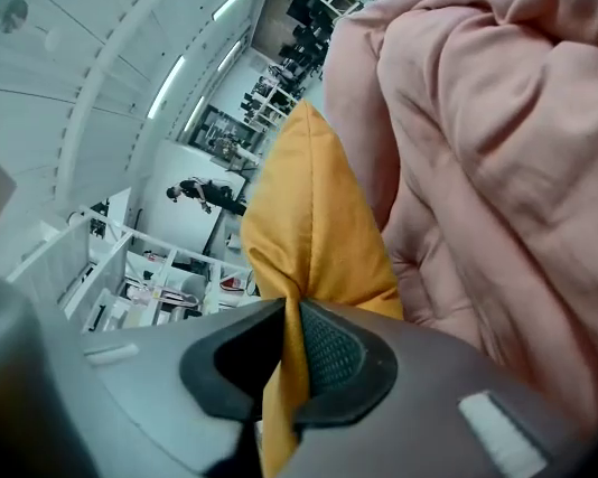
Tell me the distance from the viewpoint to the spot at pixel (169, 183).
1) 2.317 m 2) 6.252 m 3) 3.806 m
3
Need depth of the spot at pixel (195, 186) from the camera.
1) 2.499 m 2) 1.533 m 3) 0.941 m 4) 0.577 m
1
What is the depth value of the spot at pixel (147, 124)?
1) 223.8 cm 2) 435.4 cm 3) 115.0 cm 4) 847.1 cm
1
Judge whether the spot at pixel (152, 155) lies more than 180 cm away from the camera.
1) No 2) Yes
2
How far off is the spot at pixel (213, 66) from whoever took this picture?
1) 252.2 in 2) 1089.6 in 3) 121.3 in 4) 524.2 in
3
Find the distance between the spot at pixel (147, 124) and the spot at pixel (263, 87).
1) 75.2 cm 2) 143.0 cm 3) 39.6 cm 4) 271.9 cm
4
